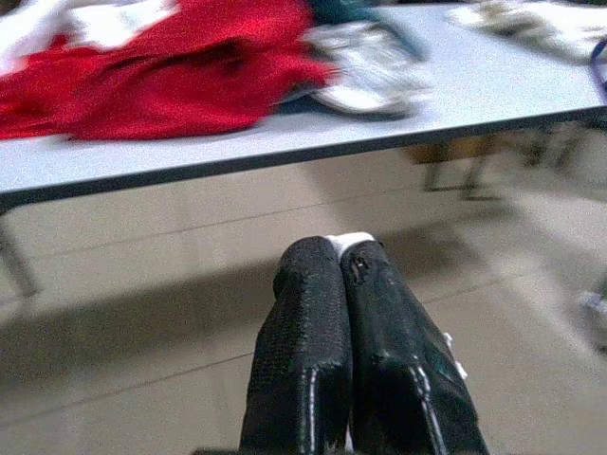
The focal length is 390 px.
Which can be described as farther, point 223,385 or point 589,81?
point 223,385

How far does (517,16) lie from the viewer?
2.439 ft

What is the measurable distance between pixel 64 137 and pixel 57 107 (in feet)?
0.100

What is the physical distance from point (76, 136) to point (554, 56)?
74.2 centimetres

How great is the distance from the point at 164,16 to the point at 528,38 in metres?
0.665

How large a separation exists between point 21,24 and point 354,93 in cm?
39.8

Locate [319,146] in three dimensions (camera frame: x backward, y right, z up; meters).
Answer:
(-0.353, 0.012, 0.075)

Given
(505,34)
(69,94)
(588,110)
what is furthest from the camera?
(505,34)

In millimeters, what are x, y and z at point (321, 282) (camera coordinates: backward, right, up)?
(-69, 3, -9)

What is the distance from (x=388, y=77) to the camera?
0.433 m

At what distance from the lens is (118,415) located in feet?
2.707

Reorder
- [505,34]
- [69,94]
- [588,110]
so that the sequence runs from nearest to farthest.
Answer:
[69,94], [588,110], [505,34]

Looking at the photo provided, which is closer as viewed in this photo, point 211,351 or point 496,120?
point 496,120

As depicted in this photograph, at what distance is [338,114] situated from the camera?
1.342 ft

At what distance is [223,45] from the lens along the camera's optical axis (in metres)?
0.376

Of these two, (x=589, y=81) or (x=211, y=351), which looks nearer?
(x=589, y=81)

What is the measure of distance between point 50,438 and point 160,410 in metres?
0.217

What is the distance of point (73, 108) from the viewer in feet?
1.125

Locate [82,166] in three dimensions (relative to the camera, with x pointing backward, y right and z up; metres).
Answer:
(-0.315, -0.182, 0.052)

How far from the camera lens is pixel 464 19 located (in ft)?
2.850

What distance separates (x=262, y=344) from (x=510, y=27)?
91.2cm

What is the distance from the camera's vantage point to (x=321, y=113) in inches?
16.10

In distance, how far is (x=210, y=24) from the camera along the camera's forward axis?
38.2 cm
